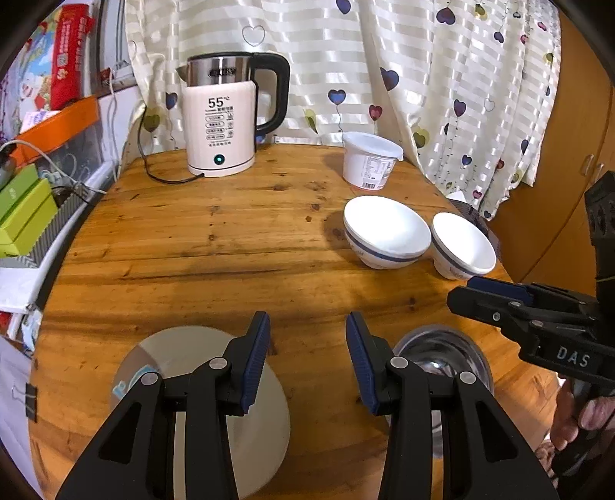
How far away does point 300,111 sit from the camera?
0.499 metres

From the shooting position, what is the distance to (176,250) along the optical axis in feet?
0.900

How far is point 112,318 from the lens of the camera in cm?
19.3

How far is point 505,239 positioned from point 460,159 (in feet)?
1.371

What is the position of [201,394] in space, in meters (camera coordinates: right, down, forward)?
(-0.033, 0.043, 0.060)

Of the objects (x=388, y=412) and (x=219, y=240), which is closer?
(x=388, y=412)

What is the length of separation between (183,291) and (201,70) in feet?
1.139

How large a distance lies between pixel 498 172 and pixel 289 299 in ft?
3.169

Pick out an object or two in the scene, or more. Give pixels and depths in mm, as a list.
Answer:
- heart-patterned curtain (441, 77): 417 mm

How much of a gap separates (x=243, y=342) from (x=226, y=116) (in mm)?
378

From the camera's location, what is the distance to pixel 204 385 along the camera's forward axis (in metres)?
0.065

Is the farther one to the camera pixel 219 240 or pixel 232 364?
pixel 219 240

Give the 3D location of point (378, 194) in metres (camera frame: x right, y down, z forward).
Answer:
(0.140, -0.122, 0.428)

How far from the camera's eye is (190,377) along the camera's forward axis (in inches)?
2.66

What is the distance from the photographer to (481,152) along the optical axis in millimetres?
657

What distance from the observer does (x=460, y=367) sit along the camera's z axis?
0.617 feet

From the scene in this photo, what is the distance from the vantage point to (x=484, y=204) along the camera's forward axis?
0.782 m

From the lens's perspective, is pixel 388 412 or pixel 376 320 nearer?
pixel 388 412
